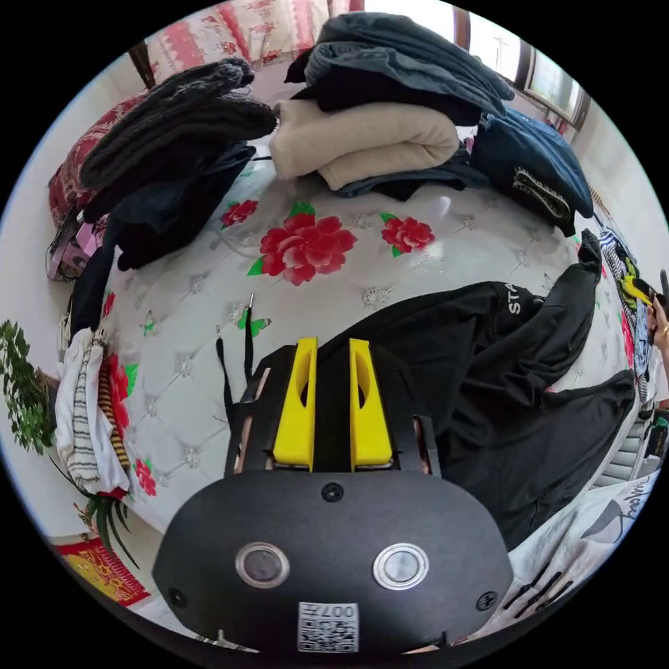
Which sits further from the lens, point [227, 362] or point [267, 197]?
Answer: point [267, 197]
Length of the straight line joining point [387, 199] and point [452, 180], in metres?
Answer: 0.158 meters
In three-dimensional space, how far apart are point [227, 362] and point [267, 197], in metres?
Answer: 0.317 meters
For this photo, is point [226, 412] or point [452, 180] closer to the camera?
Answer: point [226, 412]
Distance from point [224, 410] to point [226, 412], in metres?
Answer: 0.007 meters
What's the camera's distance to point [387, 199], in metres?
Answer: 0.283 meters
